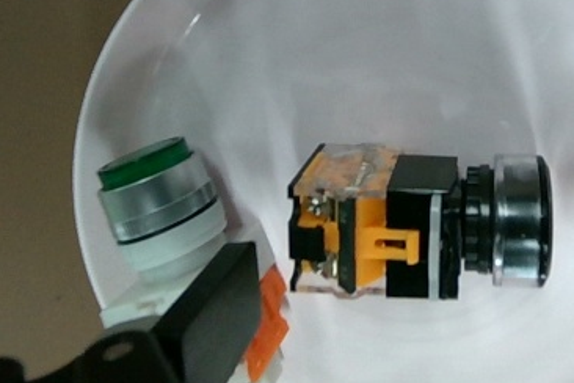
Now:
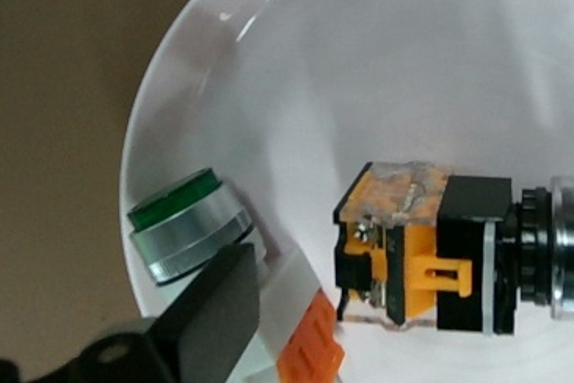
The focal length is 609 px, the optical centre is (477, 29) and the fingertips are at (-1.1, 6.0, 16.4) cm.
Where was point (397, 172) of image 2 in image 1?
[348, 152]
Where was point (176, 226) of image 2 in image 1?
[143, 190]
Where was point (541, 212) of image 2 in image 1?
[484, 187]
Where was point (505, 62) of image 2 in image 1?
[454, 51]
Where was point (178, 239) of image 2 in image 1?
[144, 202]
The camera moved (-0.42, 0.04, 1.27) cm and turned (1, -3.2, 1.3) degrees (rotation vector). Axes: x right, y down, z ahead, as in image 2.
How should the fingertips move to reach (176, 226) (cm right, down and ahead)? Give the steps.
Match in image 1: (143, 190)
Lens distortion: small, but the point shifts too little to triangulate reliably
Estimated depth ≈ 14.9 cm
Right of the camera = (x - centre x) * depth / focal length = (176 - 477) * 14.9 / 609 = -7.4 cm
Down from the camera = (y - centre y) * depth / focal length = (226 - 29) * 14.9 / 609 = 4.8 cm
From the fingertips = (right, down, depth) - fingertips = (-7.4, 4.8, 14.9) - (-1.1, 6.0, 16.4) = (-6.3, -1.2, -1.5) cm
Would the fingertips close on that exact spot? no
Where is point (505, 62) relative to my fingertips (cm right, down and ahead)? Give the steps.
Match in image 1: (454, 51)
Lens distortion: small
With the camera's turn undone = (454, 51) rotated by (-1, 3.2, -1.3) degrees = (489, 62)
Parallax in x = 489 - 505 = -16 px
Pixels from centre = 489 - 477 = 12 px
Depth = (focal length * move right - pixels from centre * move ahead) / parallax = (609 * (-0.42) - 12 * 1.27) / (-16) = (-255.78 - 15.24) / (-16) = -271.02 / (-16) = 16.9 cm
Right of the camera = (x - centre x) * depth / focal length = (505 - 477) * 16.9 / 609 = 0.8 cm
Down from the camera = (y - centre y) * depth / focal length = (62 - 29) * 16.9 / 609 = 0.9 cm
From the fingertips = (right, down, depth) - fingertips = (0.8, 0.9, 16.9) - (-1.1, 6.0, 16.4) = (1.9, -5.1, 0.5) cm
Would the fingertips close on that exact spot? no
